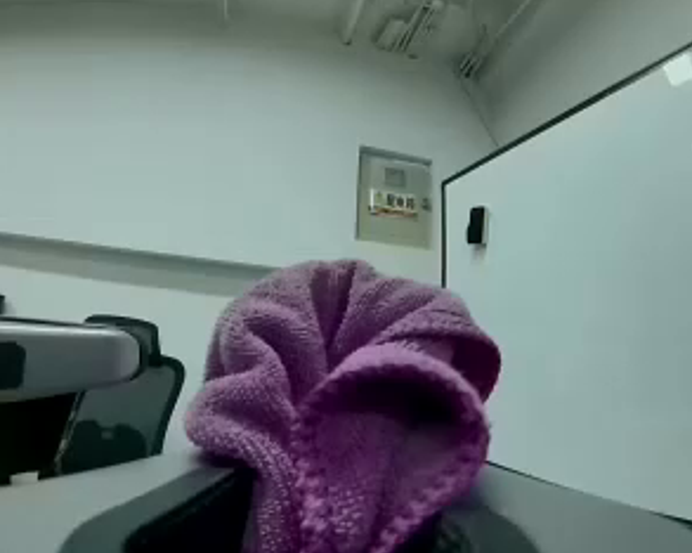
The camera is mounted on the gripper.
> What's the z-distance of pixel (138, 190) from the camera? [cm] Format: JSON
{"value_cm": 156.0}
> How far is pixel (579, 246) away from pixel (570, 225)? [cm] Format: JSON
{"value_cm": 5.8}
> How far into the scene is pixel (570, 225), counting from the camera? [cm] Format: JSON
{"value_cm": 77.2}
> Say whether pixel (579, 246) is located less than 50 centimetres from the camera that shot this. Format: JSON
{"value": false}
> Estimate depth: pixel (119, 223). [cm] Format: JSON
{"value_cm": 151.1}
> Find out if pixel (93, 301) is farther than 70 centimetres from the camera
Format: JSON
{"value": true}
